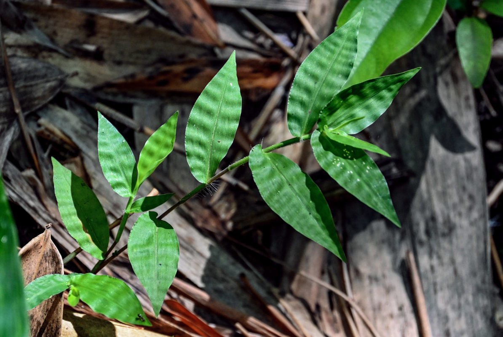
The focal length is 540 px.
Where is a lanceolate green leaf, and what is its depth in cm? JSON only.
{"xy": [213, 122], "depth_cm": 17.8}
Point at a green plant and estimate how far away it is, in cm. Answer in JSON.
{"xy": [206, 162], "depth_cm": 17.9}
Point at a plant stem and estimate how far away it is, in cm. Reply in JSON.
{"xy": [177, 204], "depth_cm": 18.0}
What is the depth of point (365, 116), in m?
0.180
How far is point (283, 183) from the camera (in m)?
0.177
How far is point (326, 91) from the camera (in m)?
0.181
